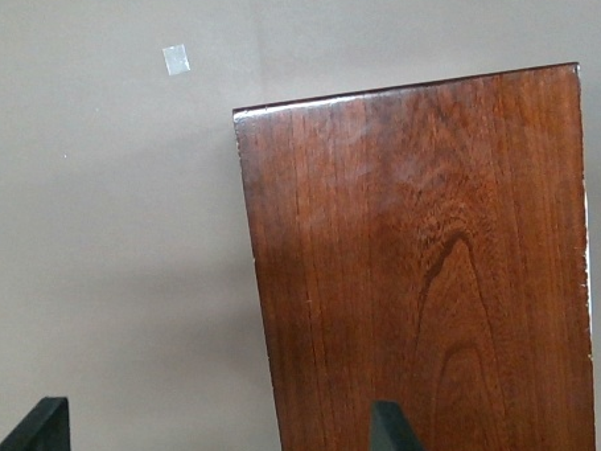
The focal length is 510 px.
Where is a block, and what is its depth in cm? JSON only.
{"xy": [415, 212], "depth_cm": 38.4}
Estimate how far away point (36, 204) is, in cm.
58.8
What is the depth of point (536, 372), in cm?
40.5
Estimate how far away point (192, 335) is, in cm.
61.4
